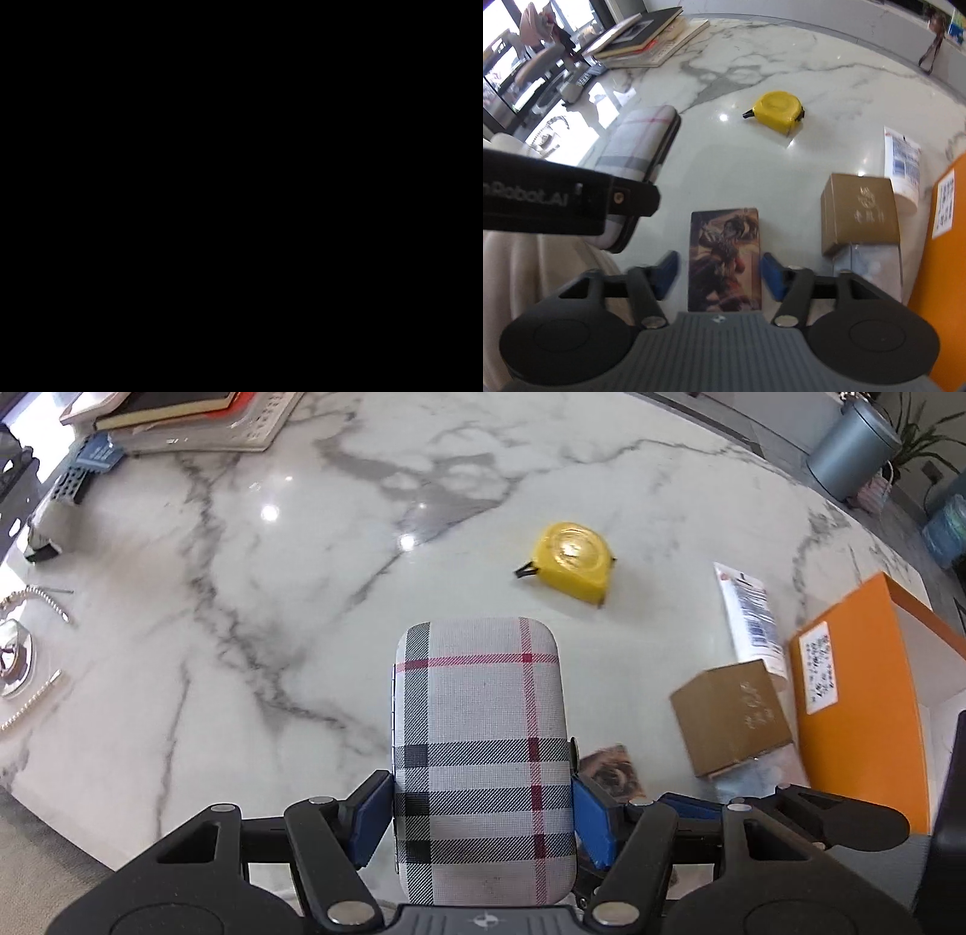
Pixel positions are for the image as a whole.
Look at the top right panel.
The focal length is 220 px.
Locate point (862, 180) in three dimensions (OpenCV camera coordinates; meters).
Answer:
(0.112, -0.018, 0.153)

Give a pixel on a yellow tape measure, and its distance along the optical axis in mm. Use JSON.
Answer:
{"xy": [777, 111], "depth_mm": 228}

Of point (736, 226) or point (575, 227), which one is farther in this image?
point (736, 226)

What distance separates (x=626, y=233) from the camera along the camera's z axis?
121 mm

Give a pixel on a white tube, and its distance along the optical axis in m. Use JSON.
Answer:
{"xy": [902, 169], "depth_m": 0.168}

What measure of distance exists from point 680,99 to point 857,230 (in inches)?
10.98

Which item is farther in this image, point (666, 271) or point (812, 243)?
point (812, 243)

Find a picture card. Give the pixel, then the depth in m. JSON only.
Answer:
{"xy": [725, 259], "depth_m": 0.134}

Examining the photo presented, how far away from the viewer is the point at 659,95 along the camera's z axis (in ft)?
1.033

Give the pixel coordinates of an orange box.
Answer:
(945,242)

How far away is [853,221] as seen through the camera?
143 millimetres

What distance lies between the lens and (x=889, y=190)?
0.476ft

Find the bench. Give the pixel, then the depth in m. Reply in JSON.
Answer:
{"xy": [755, 151], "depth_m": 0.236}

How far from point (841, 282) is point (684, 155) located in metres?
0.212

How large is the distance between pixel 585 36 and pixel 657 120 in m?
3.168

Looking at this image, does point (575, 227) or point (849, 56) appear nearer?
point (575, 227)

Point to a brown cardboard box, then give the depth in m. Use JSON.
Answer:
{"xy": [860, 214], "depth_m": 0.143}

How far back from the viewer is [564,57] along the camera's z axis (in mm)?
1122

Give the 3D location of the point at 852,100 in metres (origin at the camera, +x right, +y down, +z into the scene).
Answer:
(0.178, -0.139, 0.245)

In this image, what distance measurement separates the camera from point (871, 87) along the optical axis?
0.252 metres

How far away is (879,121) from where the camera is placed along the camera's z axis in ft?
0.734

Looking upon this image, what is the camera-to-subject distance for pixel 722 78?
304 mm

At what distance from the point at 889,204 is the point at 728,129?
0.618ft
